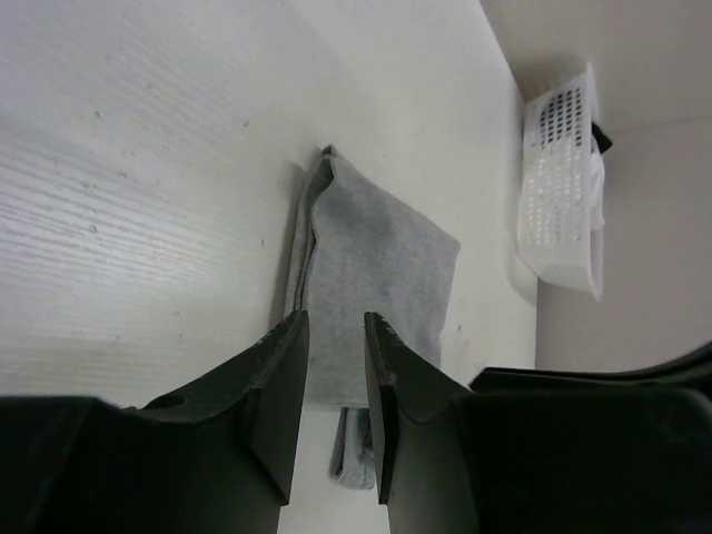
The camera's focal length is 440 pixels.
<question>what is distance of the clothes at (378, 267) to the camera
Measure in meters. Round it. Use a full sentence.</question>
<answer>The clothes at (378, 267) has a depth from the camera of 0.31 m.</answer>
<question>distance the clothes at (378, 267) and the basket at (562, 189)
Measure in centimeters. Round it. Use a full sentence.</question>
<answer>As the crow flies, the clothes at (378, 267) to the basket at (562, 189) is 49 cm.</answer>
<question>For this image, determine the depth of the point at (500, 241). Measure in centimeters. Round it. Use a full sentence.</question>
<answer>From where the picture was taken, the point at (500, 241) is about 61 cm away.</answer>
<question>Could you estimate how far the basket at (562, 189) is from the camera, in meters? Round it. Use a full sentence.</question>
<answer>The z-distance from the camera to the basket at (562, 189) is 0.66 m.</answer>
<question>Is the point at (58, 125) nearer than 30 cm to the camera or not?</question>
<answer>Yep</answer>
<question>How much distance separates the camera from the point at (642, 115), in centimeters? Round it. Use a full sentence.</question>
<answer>In this image, the depth of the point at (642, 115) is roughly 79 cm.</answer>
